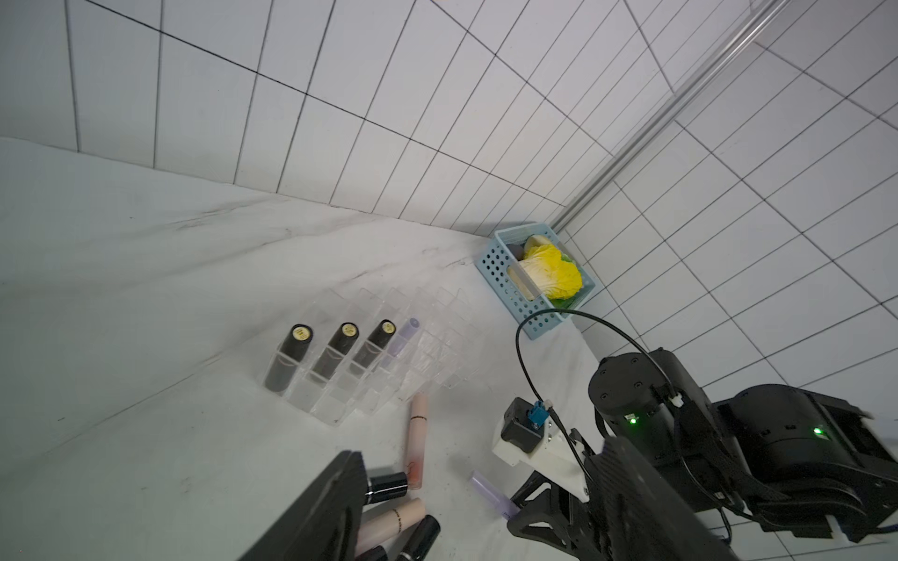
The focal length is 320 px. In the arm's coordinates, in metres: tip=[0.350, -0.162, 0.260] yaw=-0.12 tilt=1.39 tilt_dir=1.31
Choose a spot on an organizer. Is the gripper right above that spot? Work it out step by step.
Organizer: pixel (435, 355)
Going straight down, the gripper lands: below the picture
Offset right in the picture ~ 0.118 m
Offset up in the picture ~ 0.237 m
Picture right, in the arm's axes = (cos(yaw), sin(yaw)) = (cos(-0.12), sin(-0.12)) = (0.993, -0.120)
Picture up, in the arm's axes = (-sin(yaw), cos(yaw)) = (0.120, 0.993)
Move = offset right * picture right + offset up * picture up = 0.118 * (0.993, -0.120) + 0.237 * (0.120, 0.993) = (0.146, 0.221) m
New position = tip + move = (0.350, -0.162) + (0.146, 0.221) = (0.496, 0.059) m
Distance to move = sqrt(0.146**2 + 0.221**2) = 0.265 m
Lined up (within 0.02 m)? 0.265 >= 0.02, so no
